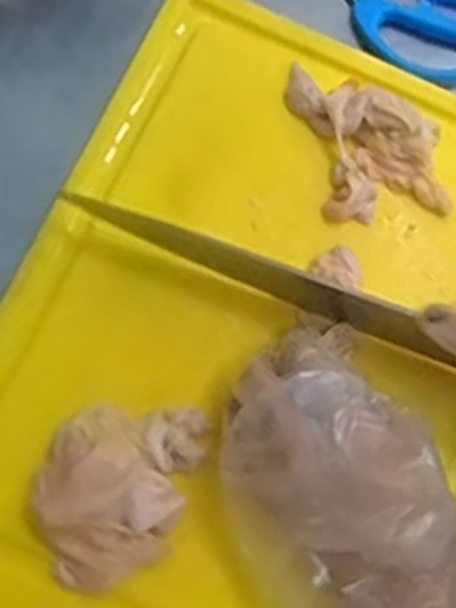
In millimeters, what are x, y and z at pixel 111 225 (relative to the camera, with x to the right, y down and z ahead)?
(-55, -36, 447)

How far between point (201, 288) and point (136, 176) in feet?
0.214

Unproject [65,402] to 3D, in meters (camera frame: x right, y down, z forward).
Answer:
(-0.077, 0.047, 0.440)

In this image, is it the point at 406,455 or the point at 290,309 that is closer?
the point at 406,455

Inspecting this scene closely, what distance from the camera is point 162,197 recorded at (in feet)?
1.513

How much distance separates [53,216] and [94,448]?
0.382 ft

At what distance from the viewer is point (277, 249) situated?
0.453 m

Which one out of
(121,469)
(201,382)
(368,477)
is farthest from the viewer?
(201,382)

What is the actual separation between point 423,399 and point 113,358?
0.485 ft

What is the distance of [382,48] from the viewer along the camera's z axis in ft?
1.610

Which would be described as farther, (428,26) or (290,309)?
(428,26)

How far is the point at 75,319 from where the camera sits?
17.55 inches

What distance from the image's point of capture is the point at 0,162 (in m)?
0.483

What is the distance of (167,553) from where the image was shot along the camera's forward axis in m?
0.416

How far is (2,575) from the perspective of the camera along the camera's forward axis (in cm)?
41.7

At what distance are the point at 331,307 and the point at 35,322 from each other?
140 mm

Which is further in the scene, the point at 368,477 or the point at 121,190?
the point at 121,190

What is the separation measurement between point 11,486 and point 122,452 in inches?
2.45

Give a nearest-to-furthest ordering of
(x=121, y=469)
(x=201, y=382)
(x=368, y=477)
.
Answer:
(x=368, y=477), (x=121, y=469), (x=201, y=382)

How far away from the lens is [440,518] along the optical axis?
1.215 feet

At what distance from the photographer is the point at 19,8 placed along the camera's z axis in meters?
0.506

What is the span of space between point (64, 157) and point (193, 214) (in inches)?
2.98

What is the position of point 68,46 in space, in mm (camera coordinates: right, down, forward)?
(-82, -132, 500)
